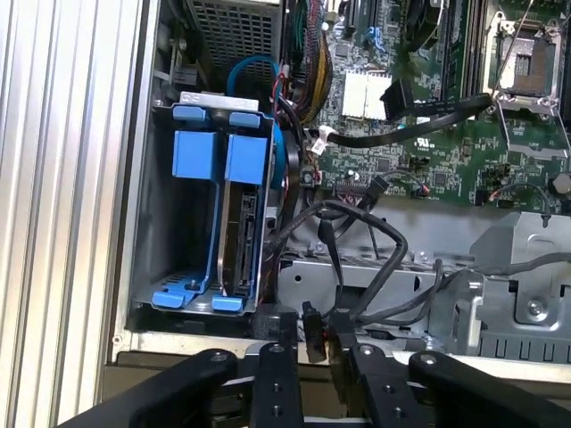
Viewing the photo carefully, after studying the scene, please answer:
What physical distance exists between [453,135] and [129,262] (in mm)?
310

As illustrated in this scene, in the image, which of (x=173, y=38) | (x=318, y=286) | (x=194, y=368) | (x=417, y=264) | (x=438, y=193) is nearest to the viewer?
(x=194, y=368)

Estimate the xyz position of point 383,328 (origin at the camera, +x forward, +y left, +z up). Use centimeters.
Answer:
(24.9, -6.9, -7.8)

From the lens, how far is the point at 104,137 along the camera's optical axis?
1.144ft

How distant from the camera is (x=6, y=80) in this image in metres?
0.343

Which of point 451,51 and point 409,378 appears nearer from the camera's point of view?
point 409,378

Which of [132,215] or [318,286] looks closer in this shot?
[132,215]

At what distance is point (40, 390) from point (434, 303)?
375 millimetres

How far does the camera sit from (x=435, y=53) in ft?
1.114

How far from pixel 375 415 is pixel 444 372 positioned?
36 mm

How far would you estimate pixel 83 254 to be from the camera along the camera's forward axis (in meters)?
0.346

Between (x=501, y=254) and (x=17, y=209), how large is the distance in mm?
439

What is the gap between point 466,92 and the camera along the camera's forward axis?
1.107 ft

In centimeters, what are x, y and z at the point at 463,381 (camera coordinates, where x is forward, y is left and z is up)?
(10.1, -5.1, -4.7)

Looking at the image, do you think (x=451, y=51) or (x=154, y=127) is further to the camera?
(x=451, y=51)

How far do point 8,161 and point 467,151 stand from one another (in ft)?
1.472

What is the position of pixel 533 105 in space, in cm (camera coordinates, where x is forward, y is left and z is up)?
(33.7, -24.0, 10.9)

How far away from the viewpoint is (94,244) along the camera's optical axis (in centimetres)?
34.7

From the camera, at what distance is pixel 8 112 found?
342mm

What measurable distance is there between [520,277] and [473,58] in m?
0.215

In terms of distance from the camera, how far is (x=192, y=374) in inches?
3.91

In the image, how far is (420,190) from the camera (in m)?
0.328

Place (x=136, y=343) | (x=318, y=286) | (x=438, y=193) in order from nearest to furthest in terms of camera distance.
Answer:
(x=136, y=343)
(x=318, y=286)
(x=438, y=193)
